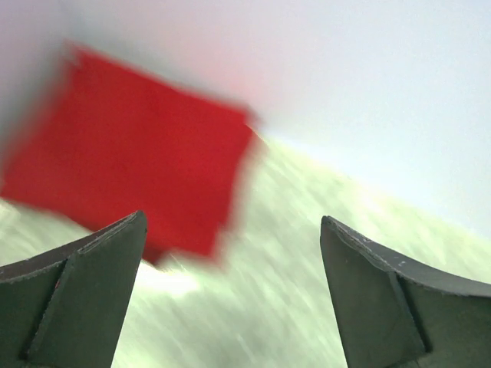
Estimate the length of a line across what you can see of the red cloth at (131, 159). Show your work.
Real size ≈ 26.7 cm
Edges: (32, 122), (231, 197)
Size in the image = √((231 - 32)² + (197 - 122)²) = 213 px
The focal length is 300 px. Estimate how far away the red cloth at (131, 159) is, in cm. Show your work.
Depth = focal length · real size / size in the image = 300 · 26.7 / 213 = 37.6 cm
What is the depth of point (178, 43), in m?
0.367
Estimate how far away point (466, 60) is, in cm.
25.2
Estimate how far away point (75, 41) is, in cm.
41.4
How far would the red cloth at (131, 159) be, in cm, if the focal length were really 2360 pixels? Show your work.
Depth = focal length · real size / size in the image = 2360 · 26.7 / 213 = 295.8 cm
